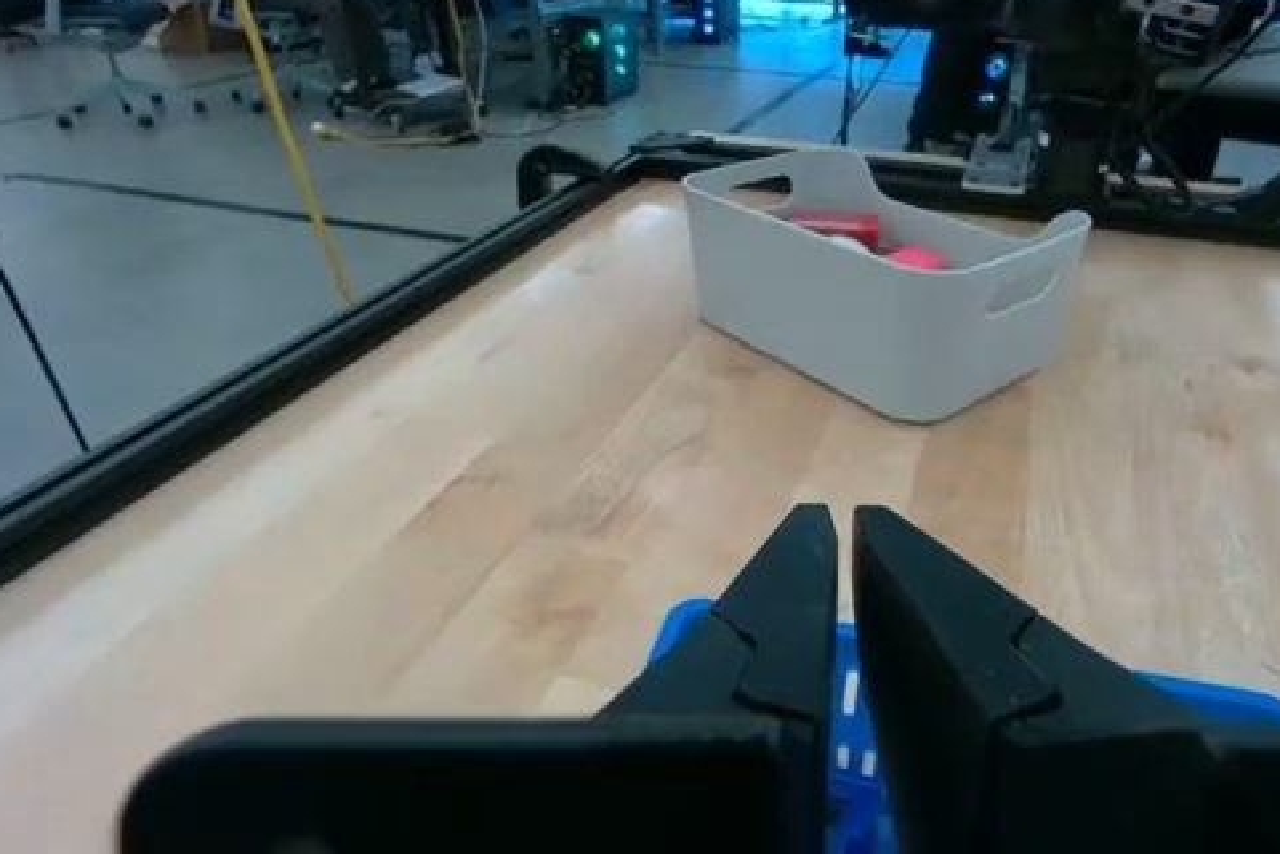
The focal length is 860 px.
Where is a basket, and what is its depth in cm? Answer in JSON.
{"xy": [906, 336], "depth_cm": 39.1}
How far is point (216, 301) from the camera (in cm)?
255.5
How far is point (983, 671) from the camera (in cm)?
6.5
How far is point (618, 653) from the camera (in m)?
0.289
